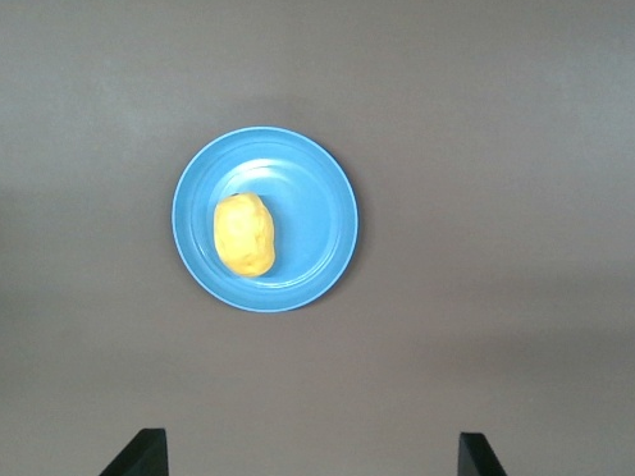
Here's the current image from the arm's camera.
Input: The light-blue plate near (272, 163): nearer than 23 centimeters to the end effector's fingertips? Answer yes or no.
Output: no
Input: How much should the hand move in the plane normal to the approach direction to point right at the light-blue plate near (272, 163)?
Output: 7.0 centimeters to the left, then 12.2 centimeters up
